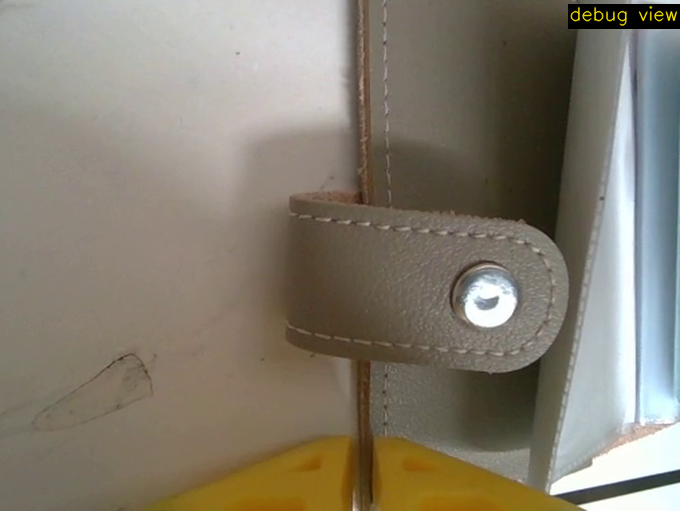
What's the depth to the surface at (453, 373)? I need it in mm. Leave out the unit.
91

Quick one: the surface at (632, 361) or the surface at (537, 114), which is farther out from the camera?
surface at (632, 361)

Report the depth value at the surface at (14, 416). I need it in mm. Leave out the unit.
69

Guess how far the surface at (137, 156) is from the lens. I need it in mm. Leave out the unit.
74

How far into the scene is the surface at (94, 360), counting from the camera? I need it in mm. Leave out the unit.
73

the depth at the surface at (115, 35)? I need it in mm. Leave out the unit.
72

